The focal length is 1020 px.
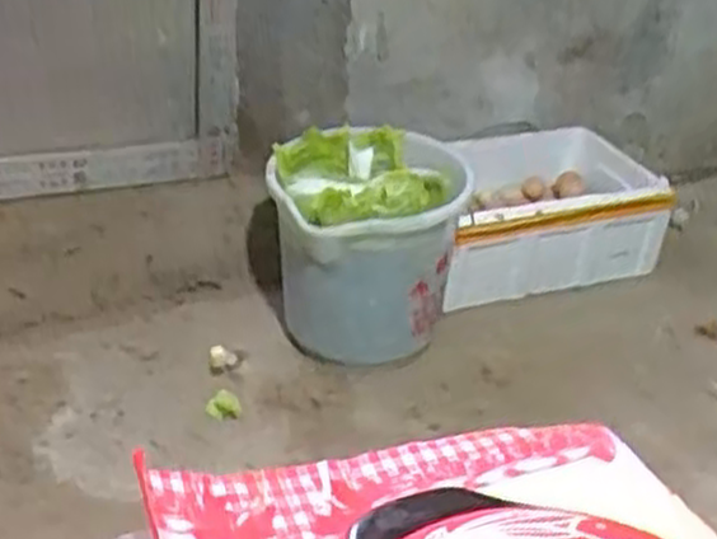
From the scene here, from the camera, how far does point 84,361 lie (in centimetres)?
135.7

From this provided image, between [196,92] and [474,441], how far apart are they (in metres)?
1.04

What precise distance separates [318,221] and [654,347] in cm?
55.9

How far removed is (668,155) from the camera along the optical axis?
2.01m

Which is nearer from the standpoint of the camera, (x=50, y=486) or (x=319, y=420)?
(x=50, y=486)

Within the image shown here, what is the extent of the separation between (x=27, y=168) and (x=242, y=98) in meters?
0.36

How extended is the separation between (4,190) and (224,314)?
0.36 metres

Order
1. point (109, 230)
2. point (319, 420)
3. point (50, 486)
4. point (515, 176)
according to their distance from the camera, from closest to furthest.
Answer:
point (50, 486) < point (319, 420) < point (109, 230) < point (515, 176)

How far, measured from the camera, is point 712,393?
54.79 inches

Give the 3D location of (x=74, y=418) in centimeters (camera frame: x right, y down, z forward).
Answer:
(-34.9, 18.3, 123.0)

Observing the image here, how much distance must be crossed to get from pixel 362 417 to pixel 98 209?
20.31 inches

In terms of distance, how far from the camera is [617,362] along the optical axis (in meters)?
1.44

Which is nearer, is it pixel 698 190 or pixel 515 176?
pixel 515 176

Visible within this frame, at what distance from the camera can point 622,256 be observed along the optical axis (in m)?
1.61

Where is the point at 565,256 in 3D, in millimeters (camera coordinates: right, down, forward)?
(315, -20, 1568)

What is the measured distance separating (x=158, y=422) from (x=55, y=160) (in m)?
0.47

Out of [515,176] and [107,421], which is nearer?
[107,421]

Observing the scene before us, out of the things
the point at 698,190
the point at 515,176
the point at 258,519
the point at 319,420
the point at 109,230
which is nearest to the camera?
the point at 258,519

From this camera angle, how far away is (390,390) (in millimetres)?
1325

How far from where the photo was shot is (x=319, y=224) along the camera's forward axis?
1232mm

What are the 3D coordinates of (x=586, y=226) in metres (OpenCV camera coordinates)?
(0.345, -0.064, 1.556)

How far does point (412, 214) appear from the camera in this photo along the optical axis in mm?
1234

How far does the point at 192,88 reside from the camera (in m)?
1.67
